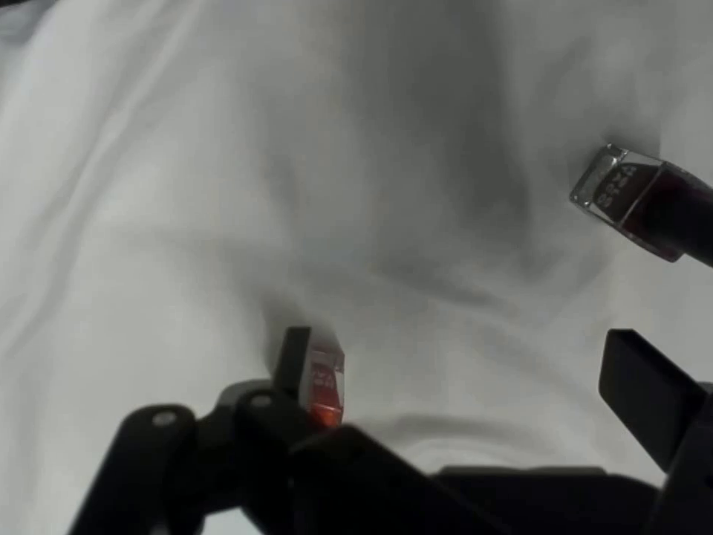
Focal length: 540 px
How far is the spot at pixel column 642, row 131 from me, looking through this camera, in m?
~0.213 m
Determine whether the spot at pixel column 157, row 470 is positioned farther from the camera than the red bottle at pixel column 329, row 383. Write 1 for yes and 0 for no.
0
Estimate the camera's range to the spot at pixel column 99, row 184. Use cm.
~21.8 cm
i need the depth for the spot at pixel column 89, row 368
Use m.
~0.247 m
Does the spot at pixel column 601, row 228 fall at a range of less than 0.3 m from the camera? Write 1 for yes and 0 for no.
1
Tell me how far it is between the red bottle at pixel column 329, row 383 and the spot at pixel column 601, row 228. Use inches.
~5.1 in
